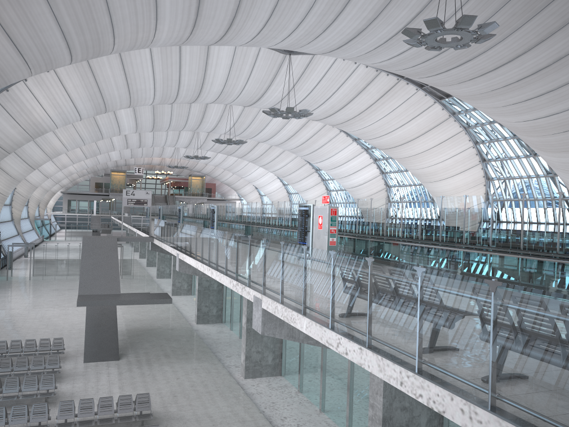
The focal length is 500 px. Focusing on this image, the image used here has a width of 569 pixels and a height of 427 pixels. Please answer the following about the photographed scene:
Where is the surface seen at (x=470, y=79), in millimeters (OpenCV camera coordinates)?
(12404, -8950, 33244)

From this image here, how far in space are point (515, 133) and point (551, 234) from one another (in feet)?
109

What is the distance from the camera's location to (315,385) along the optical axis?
17.4m

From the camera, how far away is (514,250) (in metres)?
11.4

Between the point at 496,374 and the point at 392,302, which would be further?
the point at 392,302

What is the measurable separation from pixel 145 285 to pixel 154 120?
77.4 feet

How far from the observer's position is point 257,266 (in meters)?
9.82

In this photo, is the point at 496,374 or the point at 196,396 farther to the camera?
the point at 196,396

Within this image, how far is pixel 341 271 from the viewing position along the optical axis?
255 inches

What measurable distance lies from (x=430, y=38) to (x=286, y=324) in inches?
638

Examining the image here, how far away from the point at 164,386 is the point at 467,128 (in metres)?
39.0

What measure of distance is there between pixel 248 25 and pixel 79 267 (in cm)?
2881

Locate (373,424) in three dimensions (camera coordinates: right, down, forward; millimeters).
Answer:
(1928, 4555, 10787)

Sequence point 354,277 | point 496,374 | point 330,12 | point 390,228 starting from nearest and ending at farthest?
point 496,374 < point 354,277 < point 390,228 < point 330,12

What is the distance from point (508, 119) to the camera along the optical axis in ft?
123

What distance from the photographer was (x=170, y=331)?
26.8 metres

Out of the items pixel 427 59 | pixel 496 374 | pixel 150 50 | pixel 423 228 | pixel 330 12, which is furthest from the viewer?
pixel 150 50

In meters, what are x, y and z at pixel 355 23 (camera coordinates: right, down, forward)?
(3.93, -10.47, 27.50)

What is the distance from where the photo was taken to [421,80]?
36963 millimetres

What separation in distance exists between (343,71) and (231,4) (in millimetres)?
19590

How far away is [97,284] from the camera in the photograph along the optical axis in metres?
21.6

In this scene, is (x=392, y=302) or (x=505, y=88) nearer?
(x=392, y=302)

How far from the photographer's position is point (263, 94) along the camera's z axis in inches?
1773
